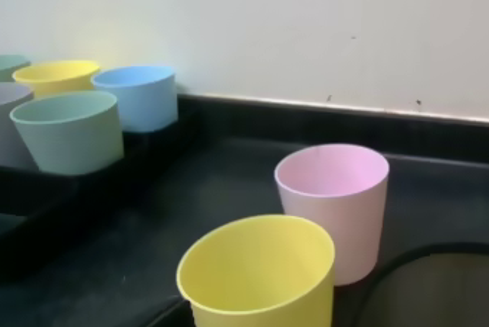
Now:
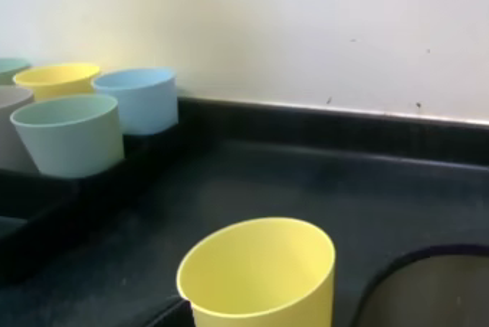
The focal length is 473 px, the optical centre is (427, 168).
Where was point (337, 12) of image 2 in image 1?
[337, 9]
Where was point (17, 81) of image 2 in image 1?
[17, 78]
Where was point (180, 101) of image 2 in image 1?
[180, 98]
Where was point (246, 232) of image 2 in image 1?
[246, 229]
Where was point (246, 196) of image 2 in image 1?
[246, 194]
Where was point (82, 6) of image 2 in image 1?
[81, 3]
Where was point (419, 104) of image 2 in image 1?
[419, 101]
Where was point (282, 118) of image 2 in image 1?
[282, 116]
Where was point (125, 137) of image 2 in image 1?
[125, 134]
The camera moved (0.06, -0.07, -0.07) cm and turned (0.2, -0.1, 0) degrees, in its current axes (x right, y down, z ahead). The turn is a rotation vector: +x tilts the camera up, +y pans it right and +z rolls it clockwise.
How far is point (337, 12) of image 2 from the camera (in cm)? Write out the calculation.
In image 1: (337, 9)
Lens distortion: small
Corrected for the turn = (337, 9) rotated by (-0.2, 0.1, 0) degrees = (338, 11)
Disparity in x = 338 - 337 = 1 px, too small to triangulate
Depth ~ 47.0 cm
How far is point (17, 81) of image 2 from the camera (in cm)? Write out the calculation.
In image 1: (17, 78)
Lens distortion: small
Corrected for the turn = (17, 78) rotated by (-0.2, 0.1, 0) degrees = (19, 80)
Disparity in x = 19 - 17 = 2 px, too small to triangulate
Depth ~ 46.7 cm
